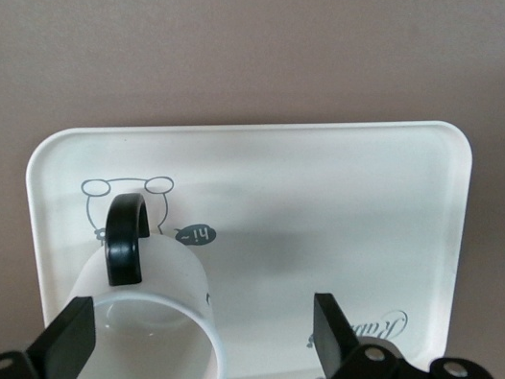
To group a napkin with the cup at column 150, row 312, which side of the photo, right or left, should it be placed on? left
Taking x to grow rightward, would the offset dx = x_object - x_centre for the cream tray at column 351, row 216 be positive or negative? positive
